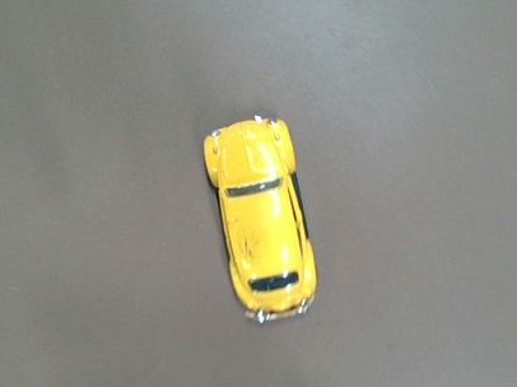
Operator: What size is the yellow beetle car along its longest edge, in m? No need to be exact.
Robot: 0.11
Operator: What distance is the yellow beetle car from the camera at, in m? No need to be exact.
Robot: 0.25
Operator: Edge to edge, how wide is the yellow beetle car, in m? No need to be exact.
Robot: 0.04
